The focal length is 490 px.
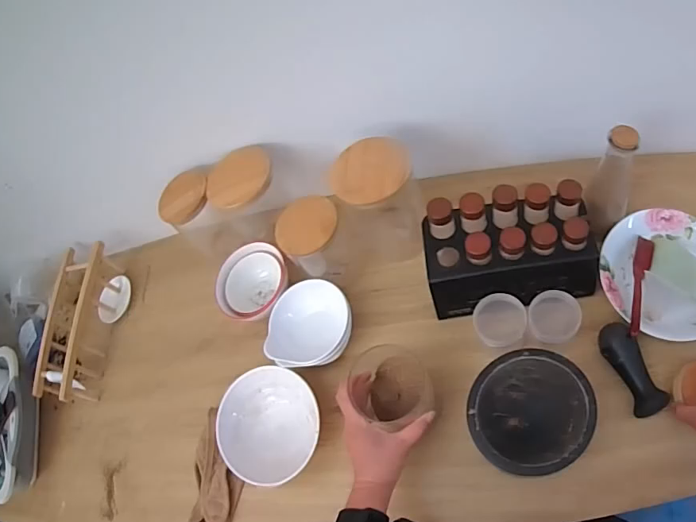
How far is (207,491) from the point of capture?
598 mm

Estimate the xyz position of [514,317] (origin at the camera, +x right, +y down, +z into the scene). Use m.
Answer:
(0.208, 0.071, 0.582)

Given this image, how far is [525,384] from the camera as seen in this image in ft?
1.655

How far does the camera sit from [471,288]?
573 mm

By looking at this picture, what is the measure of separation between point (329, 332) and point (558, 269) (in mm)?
293

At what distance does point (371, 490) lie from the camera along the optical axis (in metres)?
0.462

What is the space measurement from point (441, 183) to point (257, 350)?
384mm

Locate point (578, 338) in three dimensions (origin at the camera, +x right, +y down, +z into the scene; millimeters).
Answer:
(281, 93, 543)

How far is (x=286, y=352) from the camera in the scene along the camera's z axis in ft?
2.042

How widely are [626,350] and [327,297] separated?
1.245 ft

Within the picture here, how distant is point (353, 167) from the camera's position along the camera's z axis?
1.935 ft

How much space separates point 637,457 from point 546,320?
205 millimetres

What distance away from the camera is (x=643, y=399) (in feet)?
1.548

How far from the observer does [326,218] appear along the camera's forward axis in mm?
605

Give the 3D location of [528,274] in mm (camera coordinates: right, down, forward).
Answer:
(213, 15, 550)

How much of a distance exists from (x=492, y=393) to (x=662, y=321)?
0.250 m

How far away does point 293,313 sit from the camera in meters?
0.640
